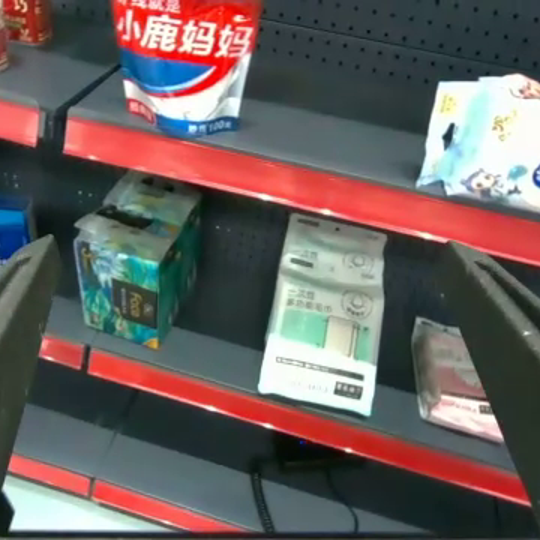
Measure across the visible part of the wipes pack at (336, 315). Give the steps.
Physical size ~ 17.3 cm
Edges: (274, 304), (380, 323)
Apparent size = sqrt((380 - 274)**2 + (323 - 304)**2) = 108 px
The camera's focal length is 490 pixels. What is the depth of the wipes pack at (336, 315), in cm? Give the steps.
Distance = focal length * physical size / apparent size = 490 * 17.3 / 108 = 78.5 cm
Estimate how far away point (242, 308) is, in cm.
91.6
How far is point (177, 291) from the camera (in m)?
0.84
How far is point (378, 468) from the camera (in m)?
1.10
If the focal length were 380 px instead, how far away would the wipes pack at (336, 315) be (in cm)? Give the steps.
Distance = focal length * physical size / apparent size = 380 * 17.3 / 108 = 60.9 cm
